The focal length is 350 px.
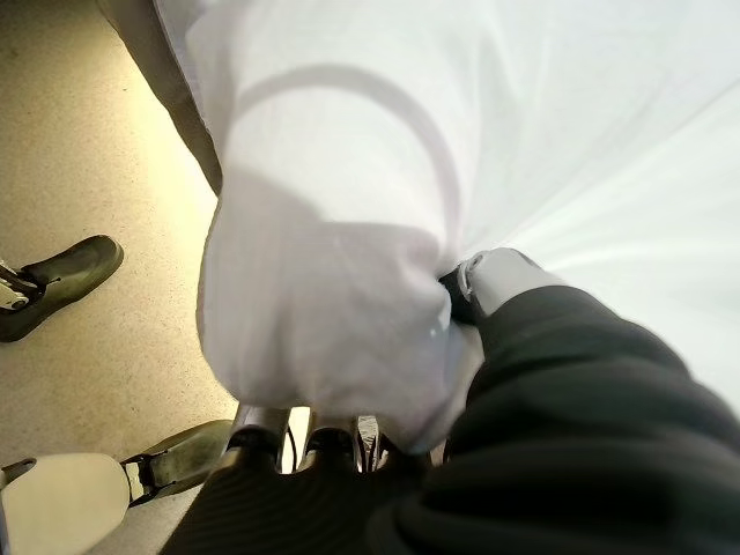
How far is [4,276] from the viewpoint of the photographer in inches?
15.82

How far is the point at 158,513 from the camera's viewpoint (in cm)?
38.5

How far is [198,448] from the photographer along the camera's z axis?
0.380m

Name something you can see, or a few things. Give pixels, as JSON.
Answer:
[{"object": "cloth", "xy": [335, 313]}]
